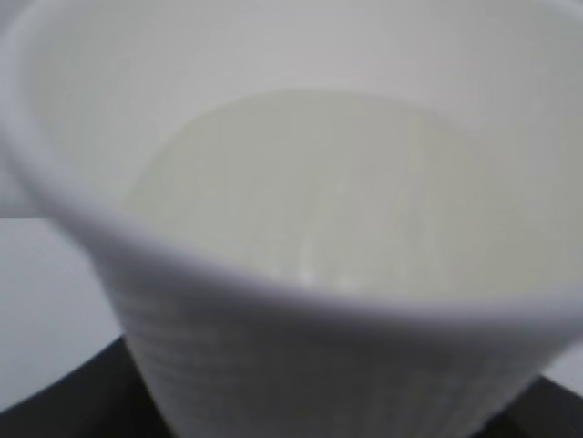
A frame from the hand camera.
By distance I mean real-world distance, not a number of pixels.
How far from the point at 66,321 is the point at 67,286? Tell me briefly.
Approximately 1.3 inches.
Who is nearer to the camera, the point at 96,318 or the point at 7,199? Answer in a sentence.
The point at 96,318 is in front.
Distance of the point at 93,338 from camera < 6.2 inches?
Nope
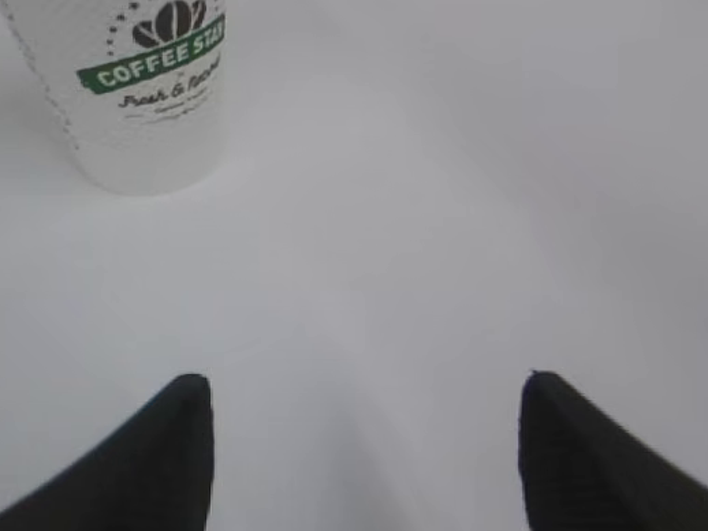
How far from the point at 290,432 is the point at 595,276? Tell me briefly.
Approximately 4.7 inches.
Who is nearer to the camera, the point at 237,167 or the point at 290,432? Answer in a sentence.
The point at 290,432 is in front.
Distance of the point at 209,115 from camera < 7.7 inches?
Nope
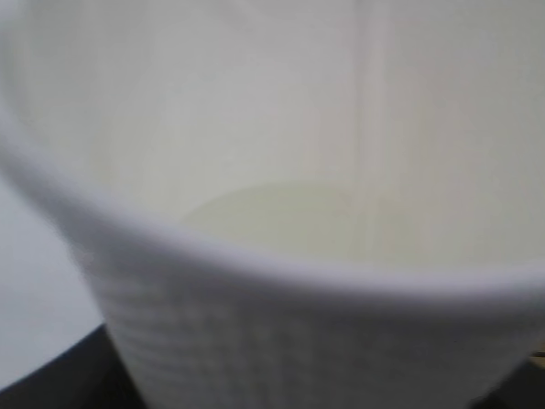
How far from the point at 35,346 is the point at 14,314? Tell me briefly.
Approximately 1.3 inches.
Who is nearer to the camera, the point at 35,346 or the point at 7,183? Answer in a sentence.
The point at 35,346 is in front.
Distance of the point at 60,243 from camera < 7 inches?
Nope
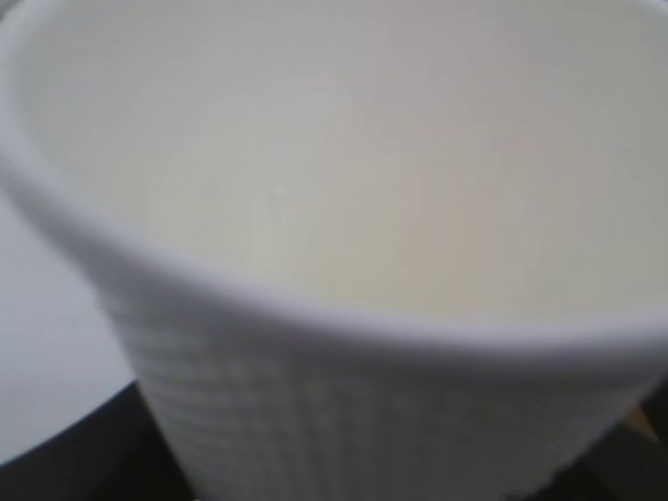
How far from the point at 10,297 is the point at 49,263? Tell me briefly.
Approximately 2.2 inches.
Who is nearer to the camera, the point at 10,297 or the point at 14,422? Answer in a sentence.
The point at 14,422 is in front.
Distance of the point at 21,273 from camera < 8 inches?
Nope
